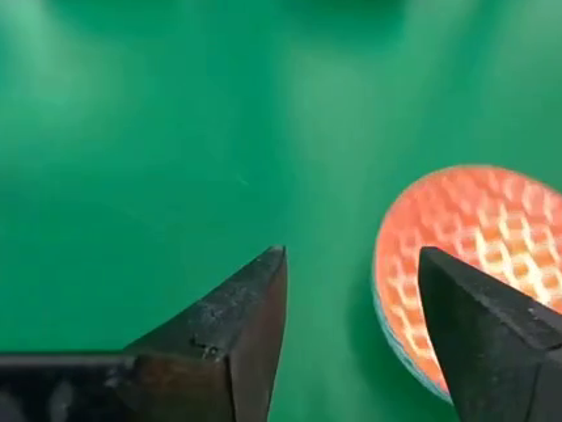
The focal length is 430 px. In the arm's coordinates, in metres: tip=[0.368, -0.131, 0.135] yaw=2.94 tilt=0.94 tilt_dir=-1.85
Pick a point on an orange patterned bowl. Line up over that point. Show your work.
Orange patterned bowl: pixel (502, 265)
Going straight down, the gripper lands at: (310, 369)
Error right in the image ≈ 0.106 m
Error up in the image ≈ 0.052 m
Image right, in the arm's axes = (cos(yaw), sin(yaw)) = (cos(2.94), sin(2.94)) = (-0.980, 0.200)
Image up, in the arm's axes = (-sin(yaw), cos(yaw)) = (-0.200, -0.980)
Move = error right · image right + error up · image up = 0.106 · (-0.980, 0.200) + 0.052 · (-0.200, -0.980) = (-0.114, -0.030) m
Goal = tip + move = (0.368, -0.131) + (-0.114, -0.030) = (0.254, -0.161) m
Distance to move = √((-0.114)² + (-0.030)²) = 0.118 m
Already lined up (within 0.02 m)? 0.118 ≥ 0.02, so no
